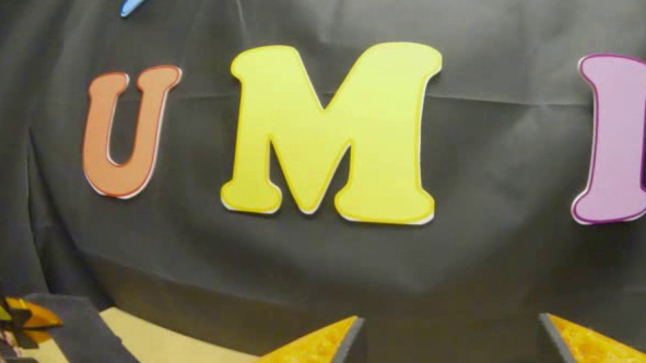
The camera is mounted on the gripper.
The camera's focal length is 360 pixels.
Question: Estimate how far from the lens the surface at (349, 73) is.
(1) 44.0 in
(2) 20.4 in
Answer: 2

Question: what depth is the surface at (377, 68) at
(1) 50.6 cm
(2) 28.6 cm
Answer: 1

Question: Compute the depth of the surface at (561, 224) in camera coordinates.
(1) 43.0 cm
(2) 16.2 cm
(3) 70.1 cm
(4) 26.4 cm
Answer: 1

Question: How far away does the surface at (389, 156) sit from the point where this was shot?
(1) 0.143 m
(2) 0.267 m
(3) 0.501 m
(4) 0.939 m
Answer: 3

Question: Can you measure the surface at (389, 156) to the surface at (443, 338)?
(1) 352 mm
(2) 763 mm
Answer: 1

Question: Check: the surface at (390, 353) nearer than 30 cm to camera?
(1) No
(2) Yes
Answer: 1

